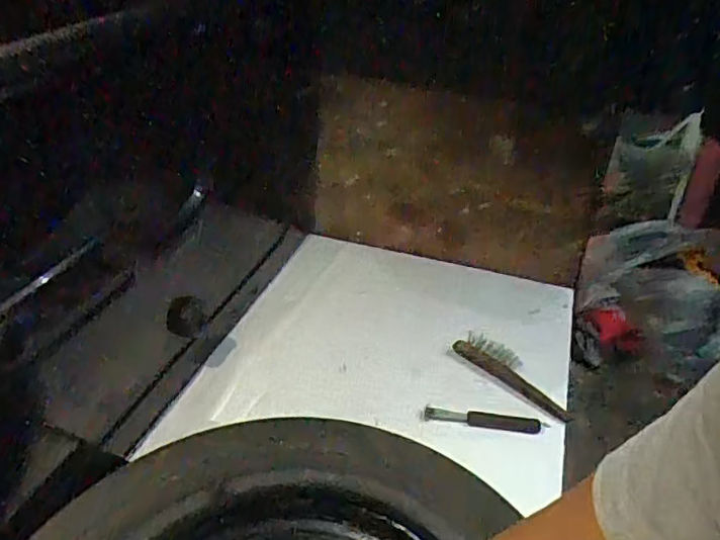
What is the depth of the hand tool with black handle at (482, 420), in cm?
85.5
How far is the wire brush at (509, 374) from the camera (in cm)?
91.7
